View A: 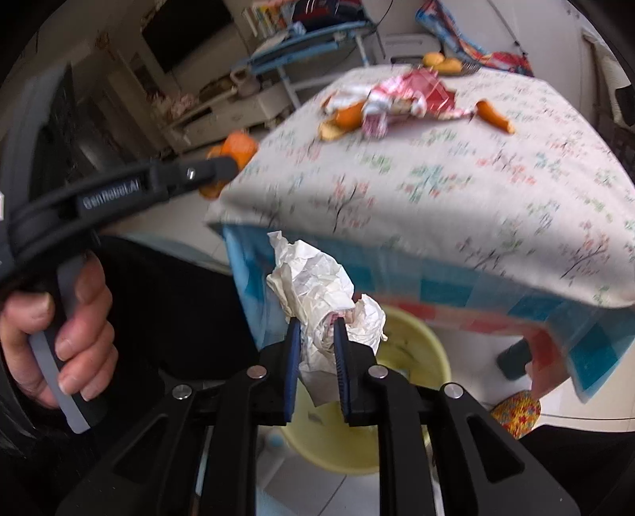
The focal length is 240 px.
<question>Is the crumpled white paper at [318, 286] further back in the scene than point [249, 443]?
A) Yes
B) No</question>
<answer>A)</answer>
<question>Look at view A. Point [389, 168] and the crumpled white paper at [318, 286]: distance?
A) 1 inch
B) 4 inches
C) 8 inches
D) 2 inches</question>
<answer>B)</answer>
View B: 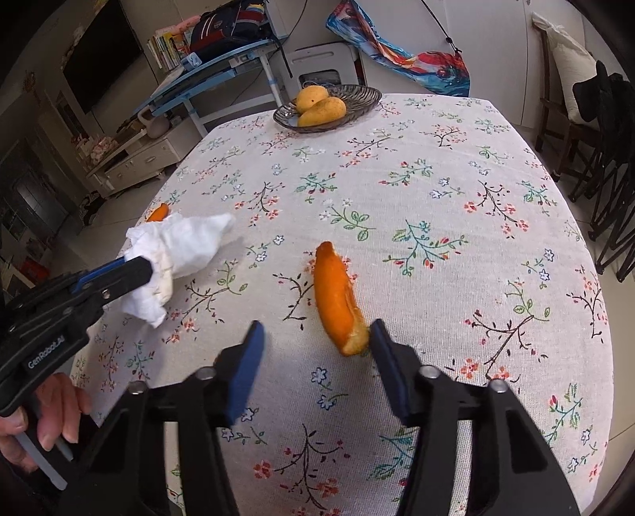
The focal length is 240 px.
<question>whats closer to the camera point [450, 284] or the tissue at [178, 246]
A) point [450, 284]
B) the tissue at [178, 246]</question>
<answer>A)</answer>
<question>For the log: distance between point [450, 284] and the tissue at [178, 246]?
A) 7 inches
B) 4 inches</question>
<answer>A)</answer>
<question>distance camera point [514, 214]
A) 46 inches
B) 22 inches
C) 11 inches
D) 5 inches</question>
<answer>D)</answer>
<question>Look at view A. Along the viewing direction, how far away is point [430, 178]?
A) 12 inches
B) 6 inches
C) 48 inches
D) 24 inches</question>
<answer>B)</answer>
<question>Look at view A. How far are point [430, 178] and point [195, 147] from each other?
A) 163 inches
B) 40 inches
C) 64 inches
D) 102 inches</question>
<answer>D)</answer>
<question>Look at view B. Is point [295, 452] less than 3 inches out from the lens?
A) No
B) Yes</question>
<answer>A)</answer>
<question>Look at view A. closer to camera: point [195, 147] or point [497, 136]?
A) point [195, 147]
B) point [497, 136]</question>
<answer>B)</answer>
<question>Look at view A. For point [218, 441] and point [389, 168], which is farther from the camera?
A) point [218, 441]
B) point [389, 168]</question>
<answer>B)</answer>
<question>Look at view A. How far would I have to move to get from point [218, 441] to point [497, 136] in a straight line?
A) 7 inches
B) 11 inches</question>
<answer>B)</answer>
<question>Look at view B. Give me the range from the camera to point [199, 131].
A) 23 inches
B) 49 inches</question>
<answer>B)</answer>
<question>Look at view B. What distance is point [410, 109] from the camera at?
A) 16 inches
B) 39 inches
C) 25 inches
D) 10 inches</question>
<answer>D)</answer>
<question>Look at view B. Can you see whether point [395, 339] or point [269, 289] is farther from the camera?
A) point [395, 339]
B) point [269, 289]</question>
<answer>B)</answer>
